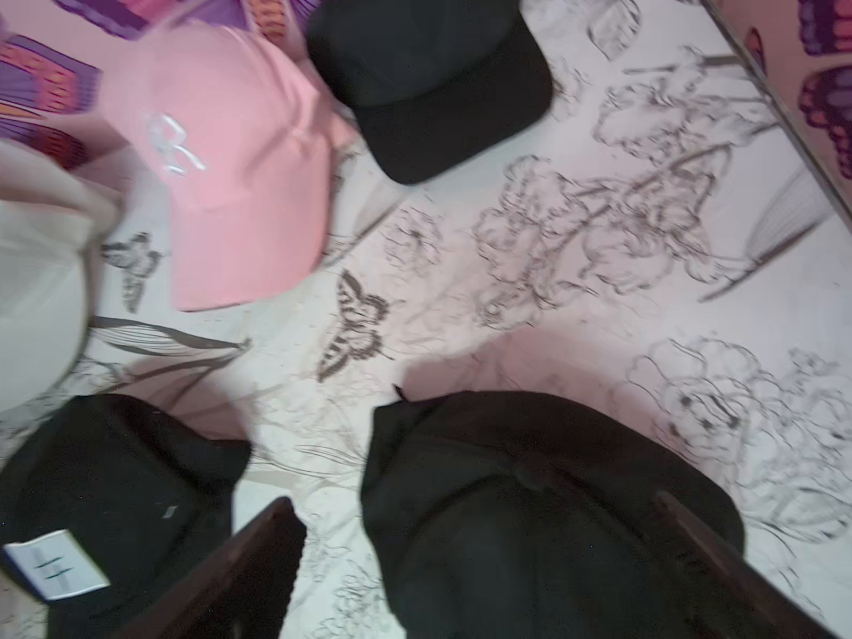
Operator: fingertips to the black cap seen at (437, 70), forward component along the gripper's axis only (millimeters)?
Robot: Along the tool axis, the black cap seen at (437, 70) sits beyond the tool tip by 303 mm.
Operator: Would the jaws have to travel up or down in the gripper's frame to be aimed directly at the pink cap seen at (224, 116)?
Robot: To aim directly at the pink cap seen at (224, 116), the end effector must shift, in its own frame, up.
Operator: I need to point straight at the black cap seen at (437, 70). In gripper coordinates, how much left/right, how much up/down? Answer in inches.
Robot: Aligning the claw with the black cap seen at (437, 70) in gripper coordinates takes 1.2 in left and 4.9 in up.
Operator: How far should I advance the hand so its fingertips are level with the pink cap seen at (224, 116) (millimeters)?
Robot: The along-axis distance from the fingertips to the pink cap seen at (224, 116) works out to 232 mm.
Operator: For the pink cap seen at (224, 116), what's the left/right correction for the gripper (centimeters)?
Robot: The left/right gap between the gripper fingers and the pink cap seen at (224, 116) measures 18.3 cm left.
